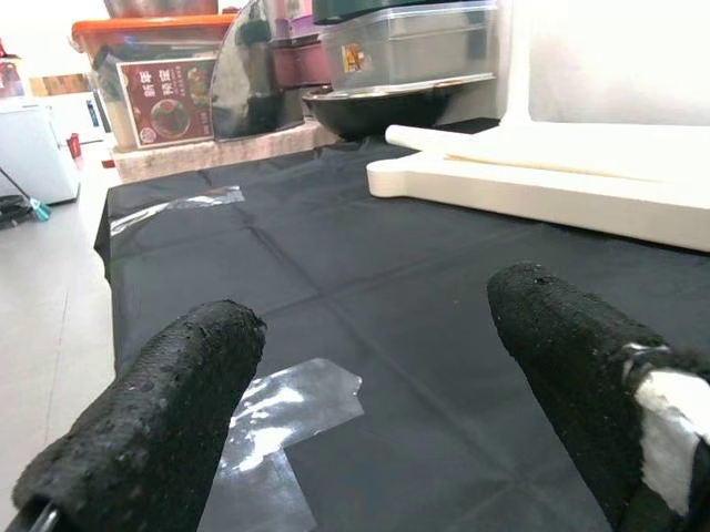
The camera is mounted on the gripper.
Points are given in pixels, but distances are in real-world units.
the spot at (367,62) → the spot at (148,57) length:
0.516 meters.
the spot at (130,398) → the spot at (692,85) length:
0.875 meters.
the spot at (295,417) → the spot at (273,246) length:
0.240 meters.
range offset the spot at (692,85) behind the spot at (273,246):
0.248 meters.
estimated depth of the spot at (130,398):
0.063 meters.
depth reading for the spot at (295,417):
0.233 meters.
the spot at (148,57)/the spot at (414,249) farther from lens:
The spot at (148,57).
